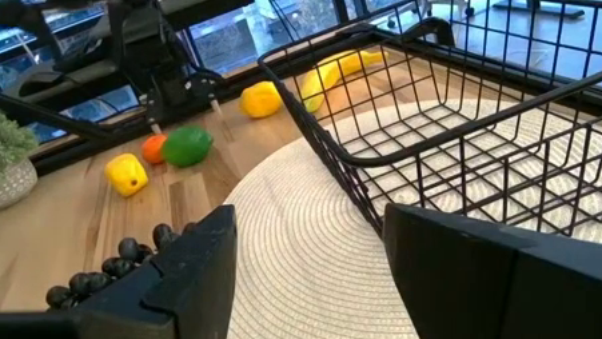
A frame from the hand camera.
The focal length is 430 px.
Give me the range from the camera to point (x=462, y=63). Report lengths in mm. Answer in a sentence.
The depth of point (x=462, y=63) is 592 mm.
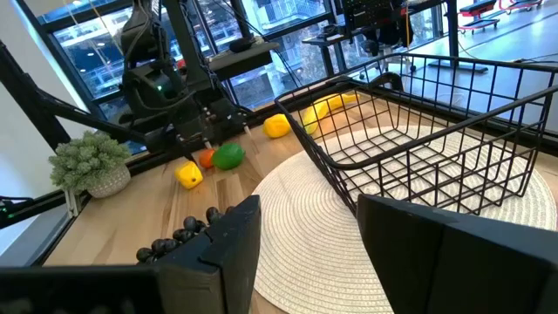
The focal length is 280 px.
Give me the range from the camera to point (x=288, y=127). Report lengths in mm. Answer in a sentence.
The depth of point (x=288, y=127) is 648 mm.
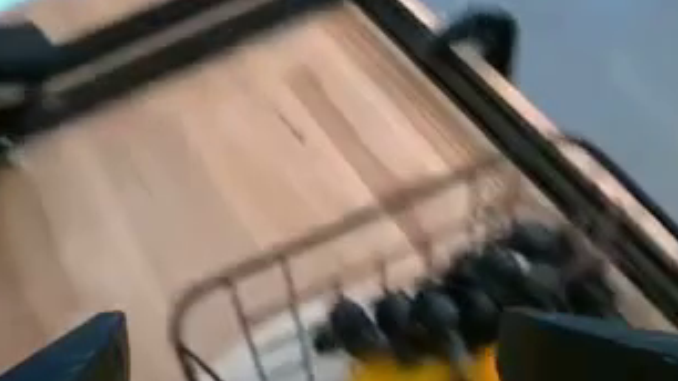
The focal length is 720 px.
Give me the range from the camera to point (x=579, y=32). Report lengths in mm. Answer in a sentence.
The depth of point (x=579, y=32) is 1820 mm.
